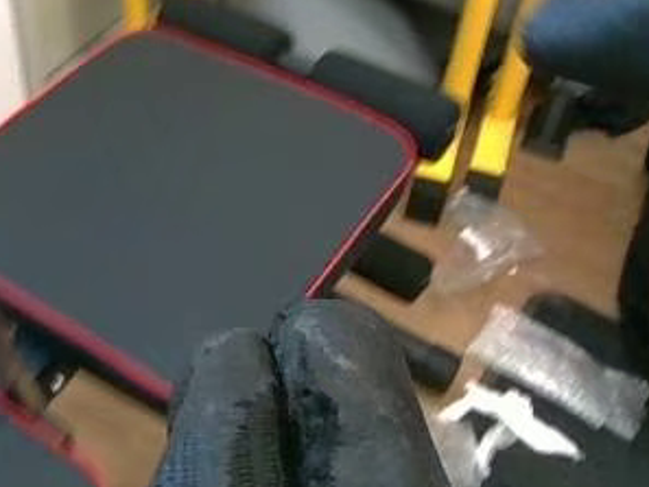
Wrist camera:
**Question:** Between the spot at 5,409 and the spot at 470,25, which is at greater depth?
**Answer:** spot at 470,25

**Question:** Between the spot at 553,298 and the spot at 127,304, which is at greater depth?
**Answer:** spot at 553,298

**Question:** Between the spot at 75,92 and the spot at 296,322, which is at greater depth?
**Answer:** spot at 75,92

